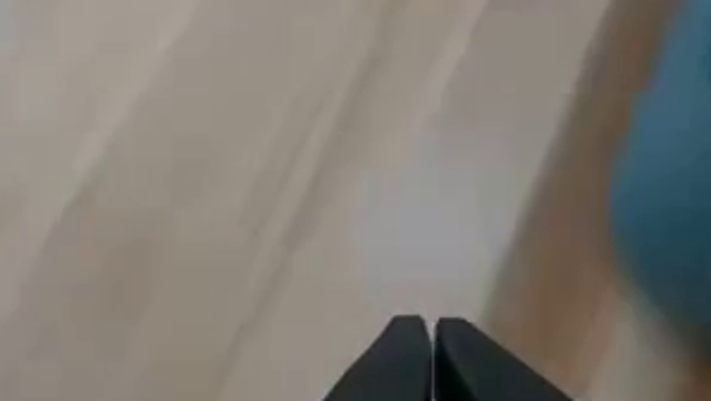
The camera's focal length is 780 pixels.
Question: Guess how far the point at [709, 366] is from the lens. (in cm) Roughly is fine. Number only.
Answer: 26

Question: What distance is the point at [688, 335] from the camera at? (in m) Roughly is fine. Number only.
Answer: 0.26

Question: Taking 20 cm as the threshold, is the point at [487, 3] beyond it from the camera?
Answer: Yes

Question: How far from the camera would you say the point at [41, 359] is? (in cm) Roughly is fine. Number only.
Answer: 23

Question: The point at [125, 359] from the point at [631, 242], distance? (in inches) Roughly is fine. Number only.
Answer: 6

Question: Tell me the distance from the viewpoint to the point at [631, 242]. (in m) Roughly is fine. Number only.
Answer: 0.25

